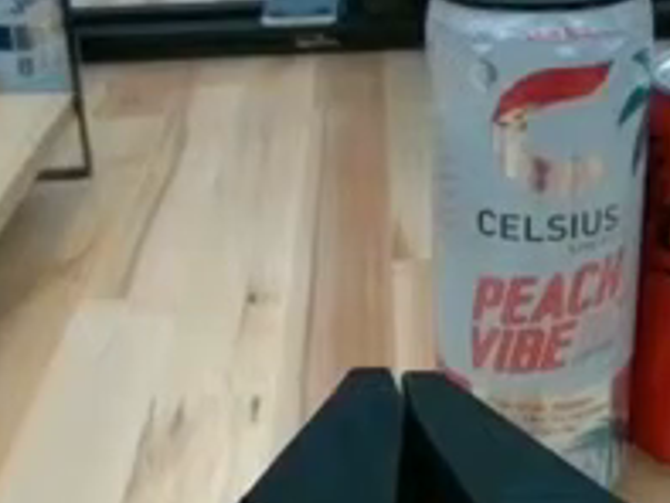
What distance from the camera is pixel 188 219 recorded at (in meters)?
0.525

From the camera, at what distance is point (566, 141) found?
0.270 meters

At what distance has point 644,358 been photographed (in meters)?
0.325

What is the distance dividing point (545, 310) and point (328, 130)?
0.342 m

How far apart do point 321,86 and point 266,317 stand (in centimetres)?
27.1

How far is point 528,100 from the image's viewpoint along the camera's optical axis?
0.266m

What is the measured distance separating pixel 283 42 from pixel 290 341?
36.3cm

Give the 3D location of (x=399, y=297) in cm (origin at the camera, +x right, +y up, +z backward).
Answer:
(2.6, -1.9, -45.2)

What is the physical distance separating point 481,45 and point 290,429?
0.540ft

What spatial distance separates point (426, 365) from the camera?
408mm

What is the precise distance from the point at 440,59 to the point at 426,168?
0.291 meters

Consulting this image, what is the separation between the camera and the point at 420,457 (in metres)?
0.088

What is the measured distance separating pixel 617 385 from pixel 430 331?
0.123 m

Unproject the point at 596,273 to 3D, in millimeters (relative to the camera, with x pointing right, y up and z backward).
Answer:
(68, -6, -289)

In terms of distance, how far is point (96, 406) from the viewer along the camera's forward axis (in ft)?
1.290

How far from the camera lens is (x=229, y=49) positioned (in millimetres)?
746

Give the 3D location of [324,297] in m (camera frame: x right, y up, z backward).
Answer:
(-0.005, -0.019, -0.454)

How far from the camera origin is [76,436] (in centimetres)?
37.7
